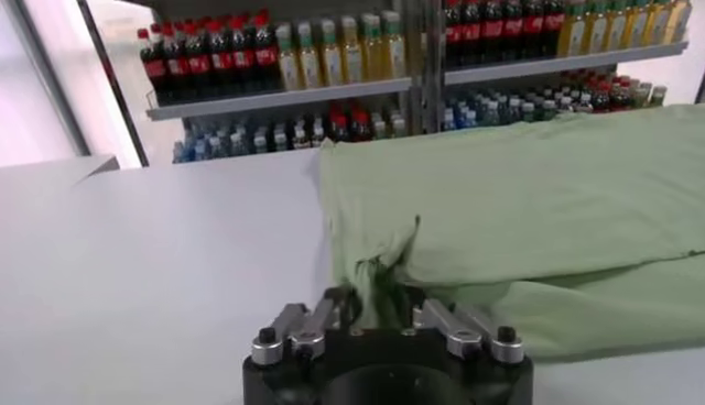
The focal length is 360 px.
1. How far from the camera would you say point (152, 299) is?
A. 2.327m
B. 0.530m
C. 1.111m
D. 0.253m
D
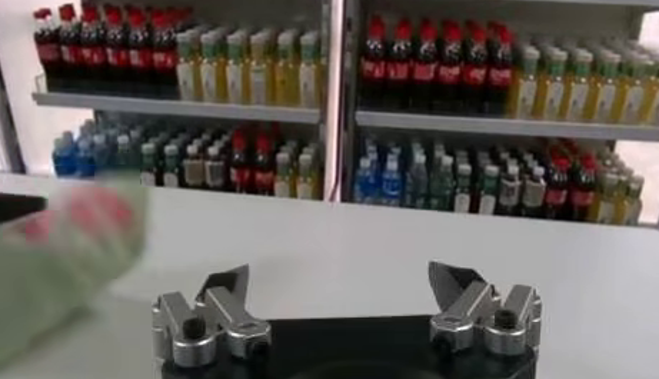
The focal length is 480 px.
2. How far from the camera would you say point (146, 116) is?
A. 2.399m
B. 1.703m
B
